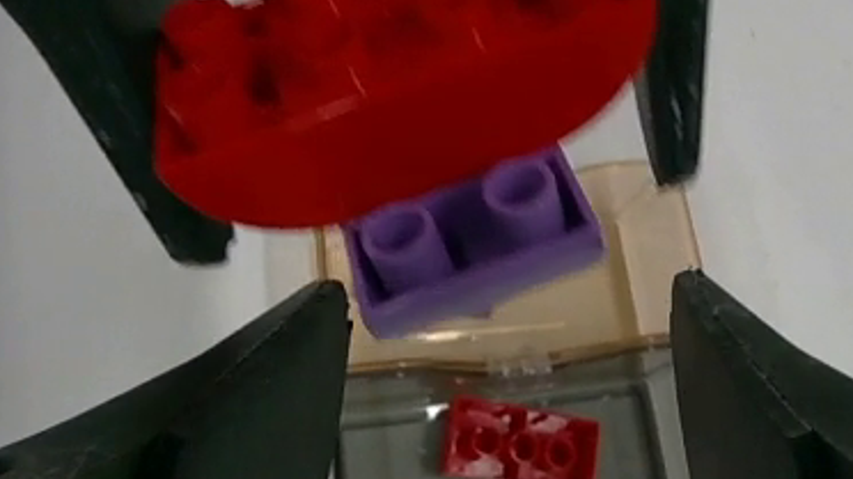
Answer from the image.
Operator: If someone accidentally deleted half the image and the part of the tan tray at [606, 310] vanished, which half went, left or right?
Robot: Right
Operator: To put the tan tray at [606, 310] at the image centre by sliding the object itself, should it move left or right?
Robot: Left
